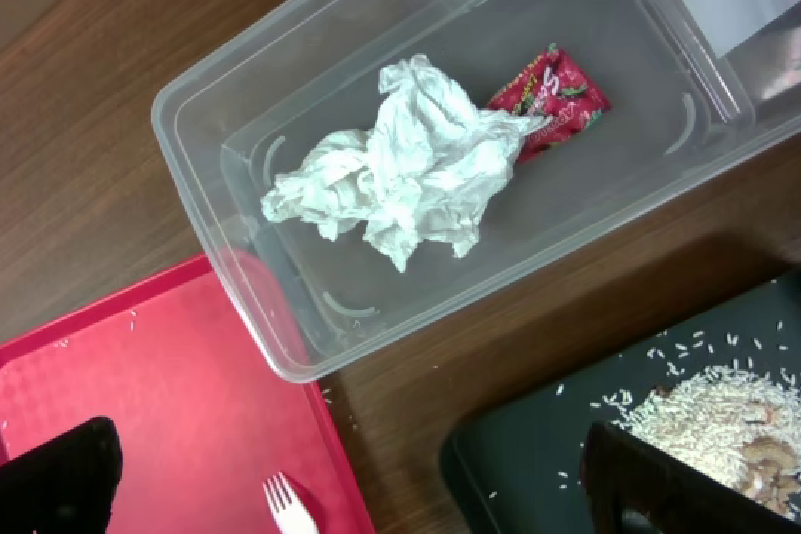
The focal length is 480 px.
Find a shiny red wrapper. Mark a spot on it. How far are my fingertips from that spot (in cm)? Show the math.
Where the fingertips would meet: pixel (349, 442), depth ≈ 9.5 cm
Shiny red wrapper: pixel (549, 91), depth ≈ 30.7 cm
Forward = object depth - fingertip depth = 30.7 - 9.5 = 21.2 cm
Right of the fingertips ≈ 12.8 cm
Down from the fingertips ≈ -14.7 cm
Straight-line distance = sqrt(forward^2 + right^2 + down^2) = sqrt(21.2^2 + 12.8^2 + (-14.7)^2) = 28.8 cm
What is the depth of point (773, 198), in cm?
30.1
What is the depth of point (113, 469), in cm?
9.3
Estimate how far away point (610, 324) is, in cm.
31.7
